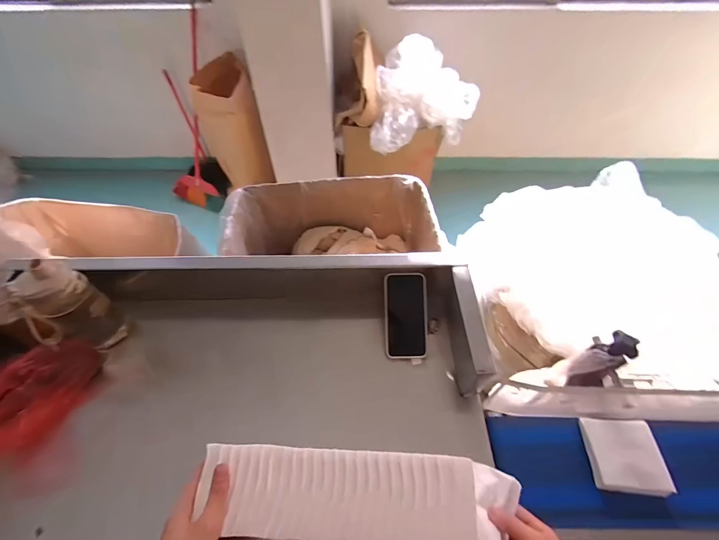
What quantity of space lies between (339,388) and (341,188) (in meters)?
0.68

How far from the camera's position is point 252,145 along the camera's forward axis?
178.1 centimetres

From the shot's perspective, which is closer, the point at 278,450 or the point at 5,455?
the point at 278,450

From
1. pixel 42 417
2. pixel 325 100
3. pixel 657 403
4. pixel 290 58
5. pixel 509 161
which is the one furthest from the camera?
pixel 509 161

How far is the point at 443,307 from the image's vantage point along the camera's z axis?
25.88 inches

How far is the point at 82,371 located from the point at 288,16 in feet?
3.98

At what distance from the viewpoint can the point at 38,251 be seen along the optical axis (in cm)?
77.7

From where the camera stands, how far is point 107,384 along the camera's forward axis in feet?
1.99

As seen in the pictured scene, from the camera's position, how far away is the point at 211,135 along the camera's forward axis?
1.83 metres

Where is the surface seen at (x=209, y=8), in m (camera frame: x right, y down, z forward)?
(-0.739, -1.287, 1.639)

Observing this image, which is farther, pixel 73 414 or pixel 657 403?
pixel 657 403

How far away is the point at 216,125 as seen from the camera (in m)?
1.76

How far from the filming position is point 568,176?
173.4cm

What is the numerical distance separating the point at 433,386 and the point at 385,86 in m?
1.47

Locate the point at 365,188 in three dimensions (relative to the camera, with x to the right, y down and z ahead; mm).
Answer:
(20, -266, 1086)

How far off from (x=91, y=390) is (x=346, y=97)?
182.3 centimetres

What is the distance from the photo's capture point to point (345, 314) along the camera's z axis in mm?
607

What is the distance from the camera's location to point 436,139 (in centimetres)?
167.8

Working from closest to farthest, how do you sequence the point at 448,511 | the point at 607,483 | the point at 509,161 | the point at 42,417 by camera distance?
the point at 448,511, the point at 607,483, the point at 42,417, the point at 509,161

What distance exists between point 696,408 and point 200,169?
2.35 meters

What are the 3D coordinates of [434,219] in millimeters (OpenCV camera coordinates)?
(215, -143, 950)

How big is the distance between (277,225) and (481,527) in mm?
932

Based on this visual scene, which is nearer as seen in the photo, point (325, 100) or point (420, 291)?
point (420, 291)
